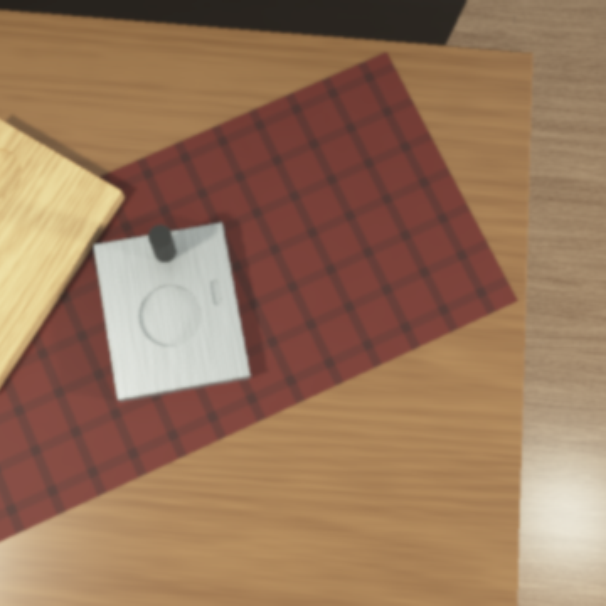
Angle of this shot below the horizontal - 79°
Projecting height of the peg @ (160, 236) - 52 mm
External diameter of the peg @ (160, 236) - 19 mm
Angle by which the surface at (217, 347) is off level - 0°
